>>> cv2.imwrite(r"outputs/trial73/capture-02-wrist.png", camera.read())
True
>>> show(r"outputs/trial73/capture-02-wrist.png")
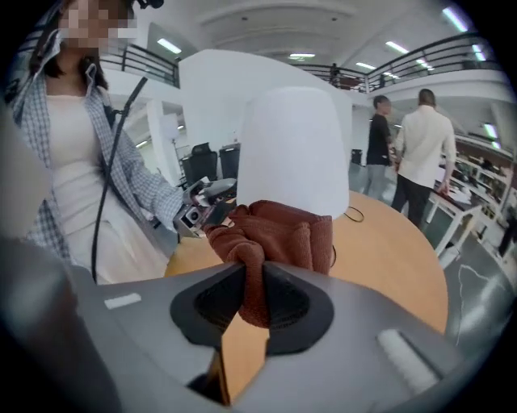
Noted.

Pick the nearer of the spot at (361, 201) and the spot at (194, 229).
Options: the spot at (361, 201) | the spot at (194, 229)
the spot at (194, 229)

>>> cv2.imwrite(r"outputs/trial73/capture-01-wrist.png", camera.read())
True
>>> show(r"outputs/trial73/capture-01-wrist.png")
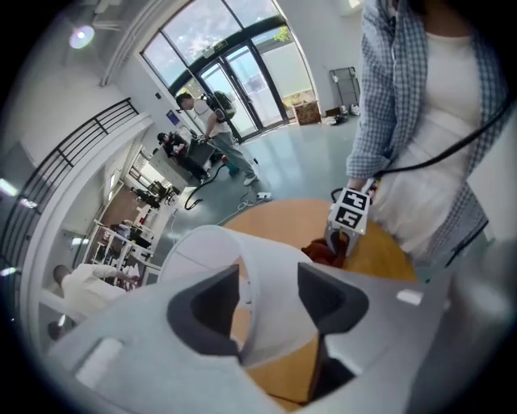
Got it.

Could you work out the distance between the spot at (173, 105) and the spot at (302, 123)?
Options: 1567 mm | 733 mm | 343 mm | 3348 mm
3348 mm

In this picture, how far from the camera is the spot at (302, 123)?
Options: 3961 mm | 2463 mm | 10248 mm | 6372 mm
2463 mm

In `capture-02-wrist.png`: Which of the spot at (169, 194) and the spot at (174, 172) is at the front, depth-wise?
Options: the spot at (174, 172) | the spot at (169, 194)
the spot at (169, 194)

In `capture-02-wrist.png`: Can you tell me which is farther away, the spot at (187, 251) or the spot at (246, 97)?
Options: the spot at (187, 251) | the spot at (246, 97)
the spot at (246, 97)

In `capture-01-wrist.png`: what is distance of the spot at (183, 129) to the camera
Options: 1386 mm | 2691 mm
2691 mm

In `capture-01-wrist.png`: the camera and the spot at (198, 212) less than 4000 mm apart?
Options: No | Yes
Yes

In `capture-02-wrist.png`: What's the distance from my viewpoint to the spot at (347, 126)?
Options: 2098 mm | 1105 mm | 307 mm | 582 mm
2098 mm

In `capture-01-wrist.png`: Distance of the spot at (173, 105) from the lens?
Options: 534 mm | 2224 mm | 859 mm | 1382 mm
2224 mm

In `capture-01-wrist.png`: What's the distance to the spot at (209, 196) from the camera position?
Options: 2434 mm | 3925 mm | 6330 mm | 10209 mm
2434 mm

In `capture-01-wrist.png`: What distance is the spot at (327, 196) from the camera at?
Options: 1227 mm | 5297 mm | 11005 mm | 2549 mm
1227 mm

